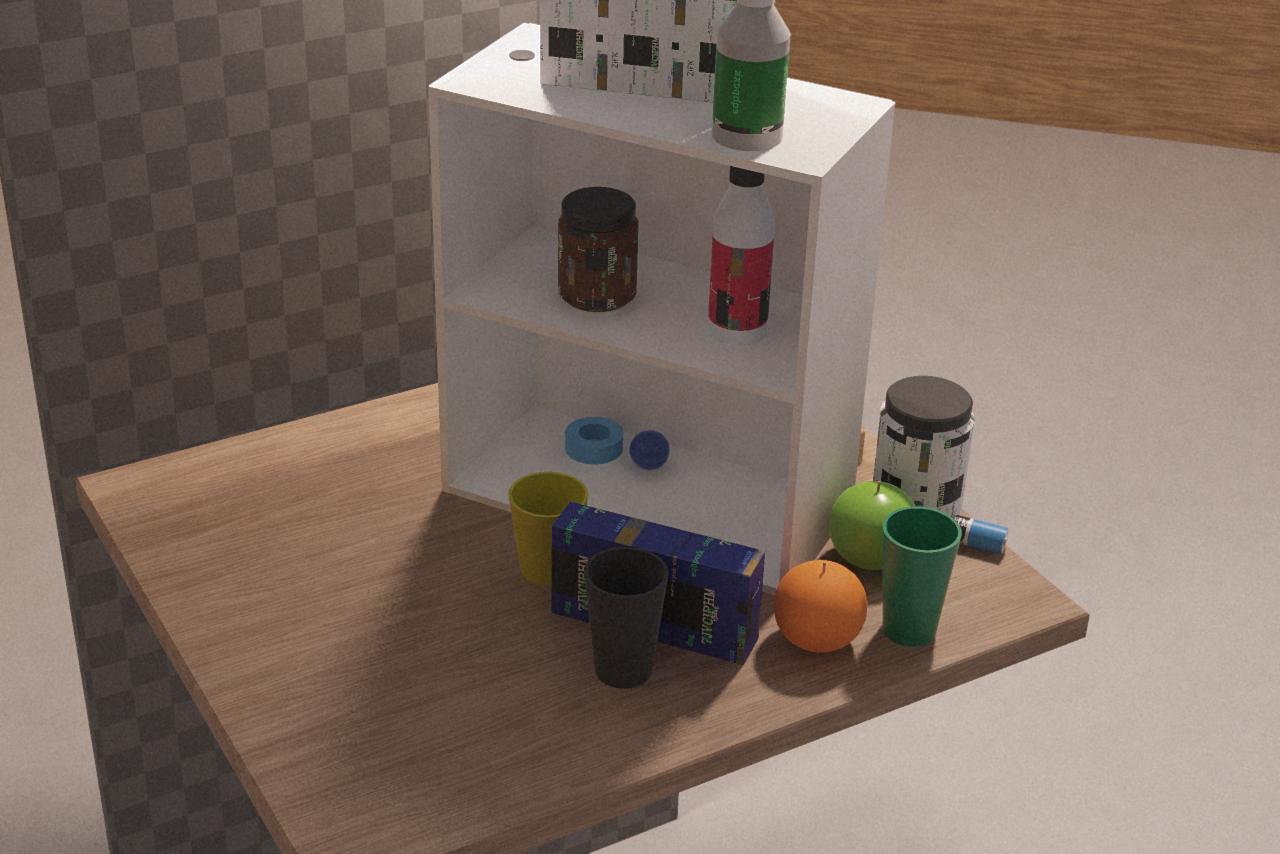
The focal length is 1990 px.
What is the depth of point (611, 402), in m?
2.009
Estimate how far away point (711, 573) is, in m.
1.689
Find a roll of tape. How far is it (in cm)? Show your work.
Position in the image: (594, 448)
Edge pixels: (565, 440), (622, 440)
Span in the image = 622 − 565 = 57 px
Physical span ≈ 5.6 cm
Distance from the camera = focal length × physical span / span in the image = 1990 × 5.6 / 57 = 195.5 cm
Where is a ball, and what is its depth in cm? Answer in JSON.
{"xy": [649, 450], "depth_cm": 193.8}
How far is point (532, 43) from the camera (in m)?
1.798
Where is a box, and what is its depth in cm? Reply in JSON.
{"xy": [695, 586], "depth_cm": 170.2}
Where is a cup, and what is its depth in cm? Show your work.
Position in the image: (539, 517)
Edge pixels: (519, 561), (558, 473)
Span in the image = √((558 − 519)² + (561 − 473)²) = 96 px
Physical span ≈ 8.9 cm
Distance from the camera = focal length × physical span / span in the image = 1990 × 8.9 / 96 = 184.5 cm
